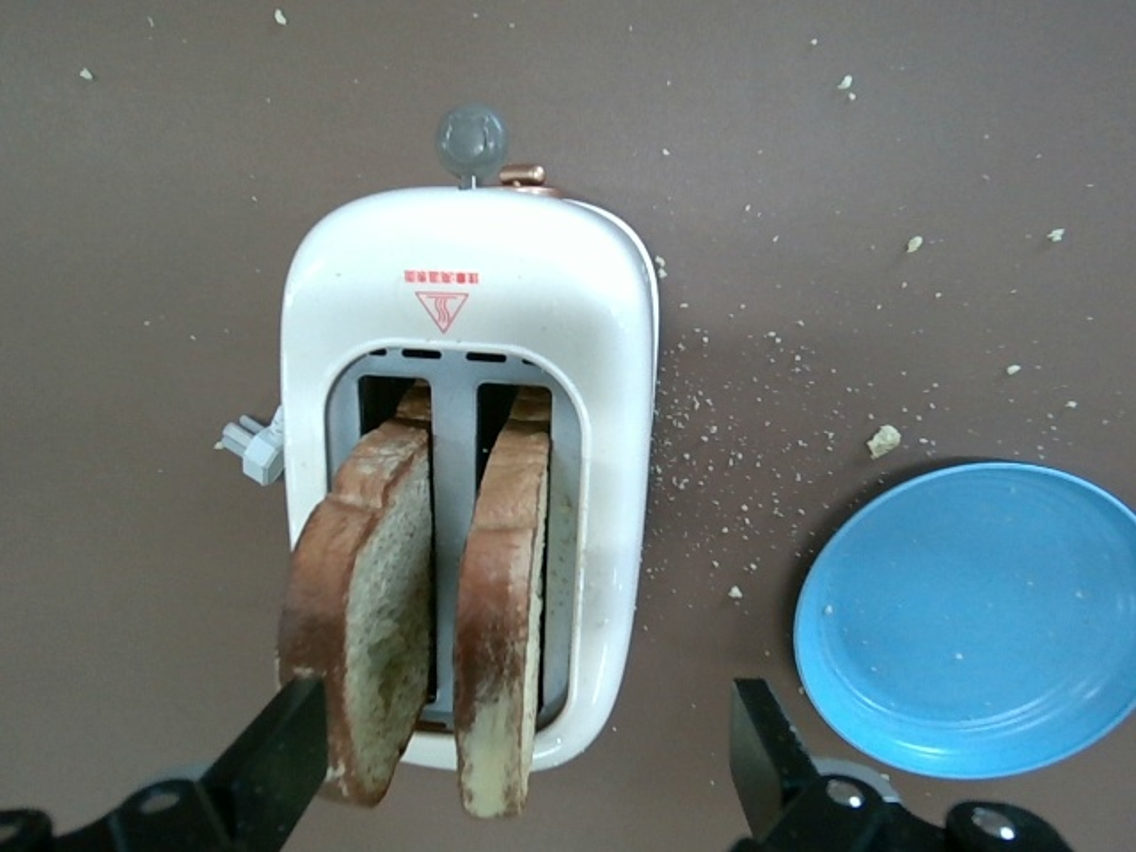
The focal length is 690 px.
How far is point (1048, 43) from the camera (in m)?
0.32
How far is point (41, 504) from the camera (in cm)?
44.4
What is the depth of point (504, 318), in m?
0.22
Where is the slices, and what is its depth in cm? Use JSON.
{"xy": [382, 606], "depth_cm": 20.9}
